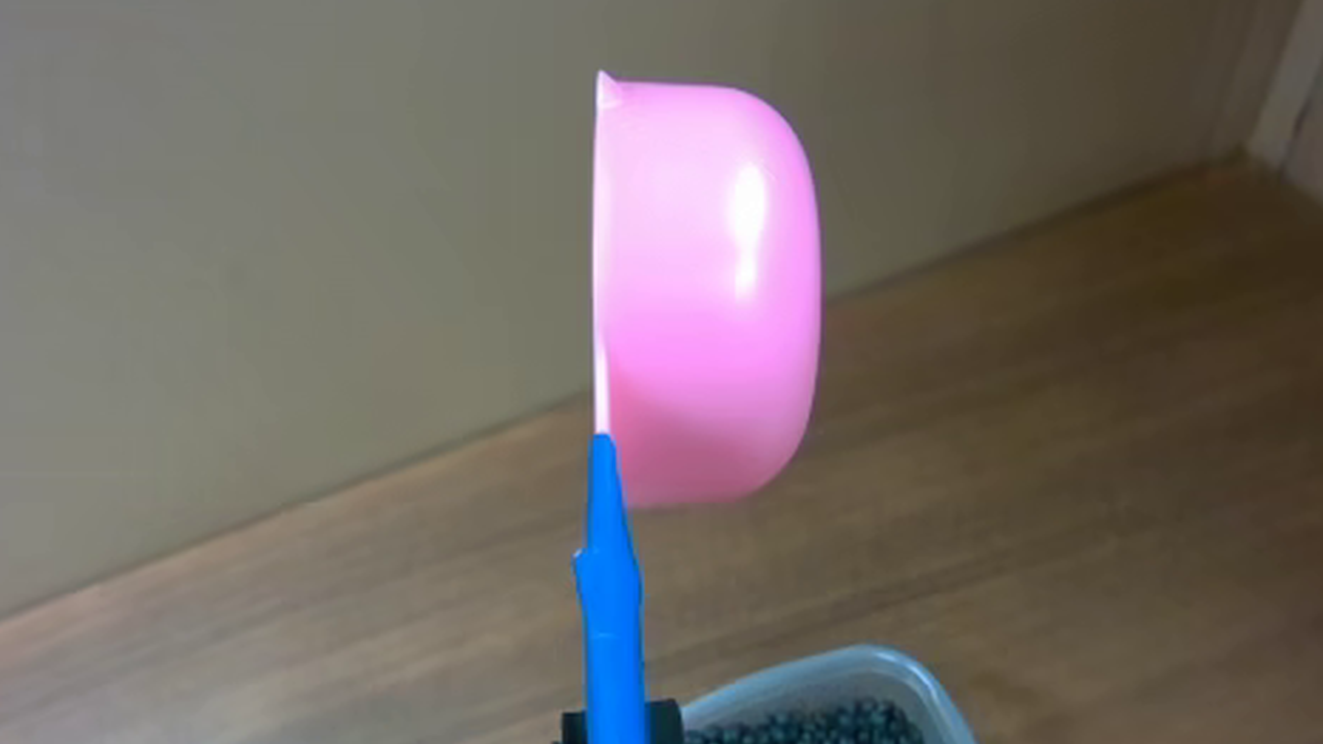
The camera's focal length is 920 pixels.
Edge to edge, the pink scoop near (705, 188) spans 34 mm.
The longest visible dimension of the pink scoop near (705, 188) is 67 mm.
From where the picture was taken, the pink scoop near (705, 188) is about 138 mm away.
